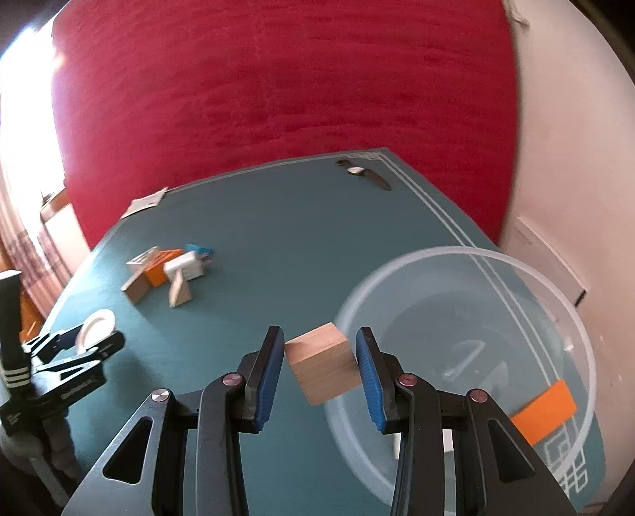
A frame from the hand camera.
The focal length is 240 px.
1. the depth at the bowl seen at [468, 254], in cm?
about 20.2 centimetres
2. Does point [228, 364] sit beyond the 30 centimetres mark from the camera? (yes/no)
no
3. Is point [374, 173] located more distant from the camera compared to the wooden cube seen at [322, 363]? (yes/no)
yes
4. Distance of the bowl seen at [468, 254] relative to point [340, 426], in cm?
about 18.7 centimetres
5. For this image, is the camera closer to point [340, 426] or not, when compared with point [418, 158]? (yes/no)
yes
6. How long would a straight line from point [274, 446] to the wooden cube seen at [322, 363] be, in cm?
about 8.6 centimetres
